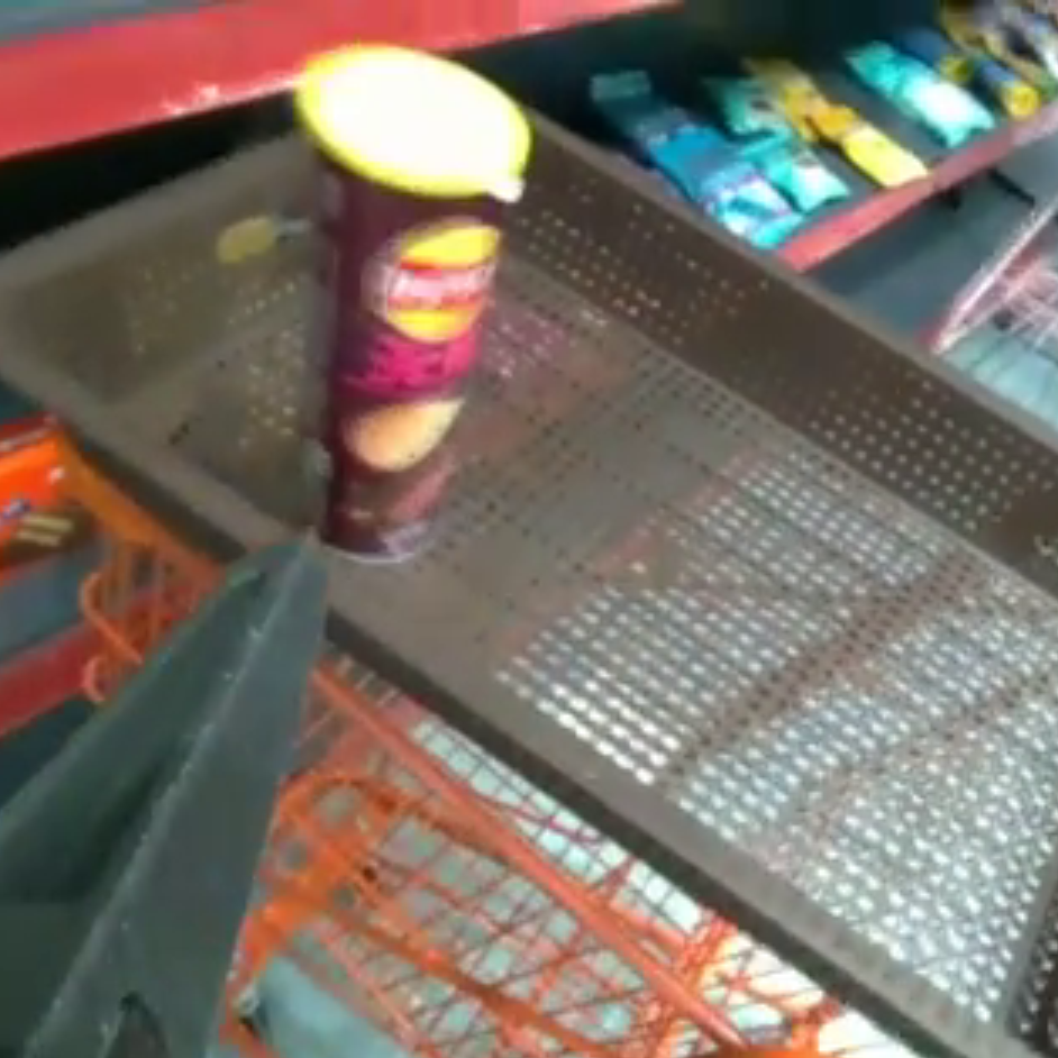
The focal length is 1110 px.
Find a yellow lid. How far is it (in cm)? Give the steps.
Position in the image: (409, 119)
Edges: (299, 92), (527, 150)
Size in pixels = √((527 - 299)² + (150 - 92)²) = 235 px
Actual size ≈ 7.3 cm
Depth = focal length · actual size / size in pixels = 1110 · 7.3 / 235 = 34.5 cm
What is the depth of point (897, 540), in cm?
59.4
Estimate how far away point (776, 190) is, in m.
1.218
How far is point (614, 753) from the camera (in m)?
0.466
